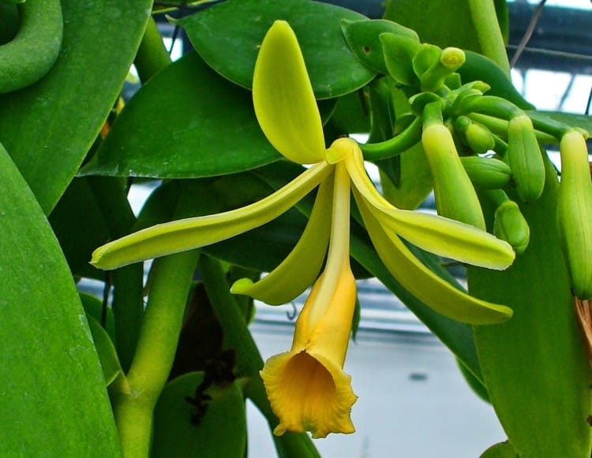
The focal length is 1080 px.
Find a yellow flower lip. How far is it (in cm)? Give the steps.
Pixel: (320, 342)
Endpoints: (303, 430), (343, 165)
Apparent size = √((343 − 303)² + (430 − 165)²) = 268 px
Physical size ≈ 5.4 cm
Distance = focal length × physical size / apparent size = 1080 × 5.4 / 268 = 21.8 cm
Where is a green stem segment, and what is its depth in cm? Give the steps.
Pixel: (394, 143)
Endpoints: (364, 158), (421, 130)
Apparent size = √((421 − 364)² + (158 − 130)²) = 64 px
Physical size ≈ 1.4 cm
Distance = focal length × physical size / apparent size = 1080 × 1.4 / 64 = 23.6 cm
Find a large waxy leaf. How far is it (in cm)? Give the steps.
Pixel: (184, 128)
Endpoints: (83, 168), (253, 116)
Apparent size = √((253 − 83)² + (168 − 116)²) = 178 px
Physical size ≈ 4.0 cm
Distance = focal length × physical size / apparent size = 1080 × 4.0 / 178 = 24.3 cm
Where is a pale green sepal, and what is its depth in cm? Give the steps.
Pixel: (207, 226)
Endpoints: (93, 264), (332, 167)
Apparent size = √((332 − 93)² + (264 − 167)²) = 258 px
Physical size ≈ 5.1 cm
Distance = focal length × physical size / apparent size = 1080 × 5.1 / 258 = 21.3 cm
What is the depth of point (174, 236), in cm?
21.0
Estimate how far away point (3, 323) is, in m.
0.188
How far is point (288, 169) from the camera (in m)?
0.276
